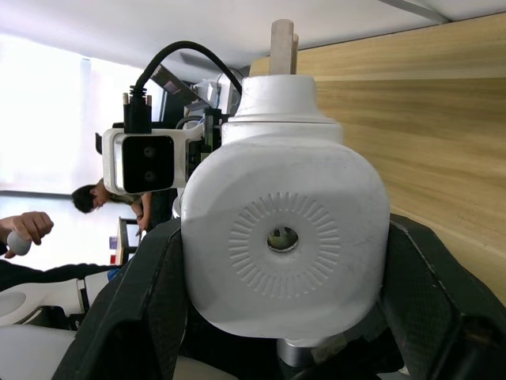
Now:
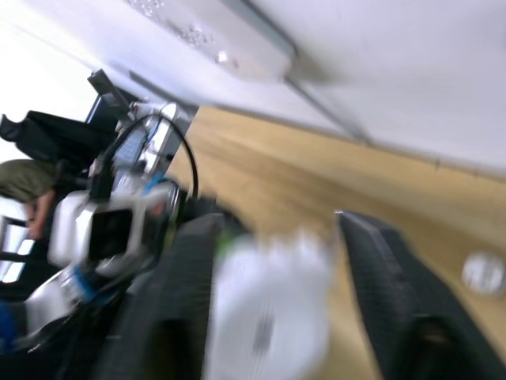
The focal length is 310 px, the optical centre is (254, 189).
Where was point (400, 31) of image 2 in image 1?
out of view
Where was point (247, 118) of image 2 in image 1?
[300, 52]
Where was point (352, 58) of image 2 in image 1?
out of view
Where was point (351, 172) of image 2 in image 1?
[430, 63]
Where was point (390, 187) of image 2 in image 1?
[486, 59]
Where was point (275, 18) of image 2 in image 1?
out of view
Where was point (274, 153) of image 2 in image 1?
[336, 76]
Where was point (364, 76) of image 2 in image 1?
out of view
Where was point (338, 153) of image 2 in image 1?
[409, 46]
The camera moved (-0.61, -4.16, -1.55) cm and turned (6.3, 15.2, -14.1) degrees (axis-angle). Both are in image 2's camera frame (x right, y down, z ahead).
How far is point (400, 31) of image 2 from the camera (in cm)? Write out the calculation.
Same point in image 1: out of view, so can't triangulate
Estimated depth ≈ 17.2 cm
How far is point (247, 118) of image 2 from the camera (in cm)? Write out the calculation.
Same point in image 1: (300, 52)
Lens distortion: small
With the camera's turn undone = (300, 52) rotated by (-6.3, -15.2, 14.1) degrees = (244, 97)
Disparity in y = 97 - 118 = -21 px
Pixels from centre = 97 - 189 = -92 px
Depth = (focal length × move down - pixels from centre × move ahead) / disparity = (310 × (-4.16) - (-92) × (-1.55)) / (-21) = (-1289.6 - 142.6) / (-21) = -1432.2 / (-21) = 68.2 cm
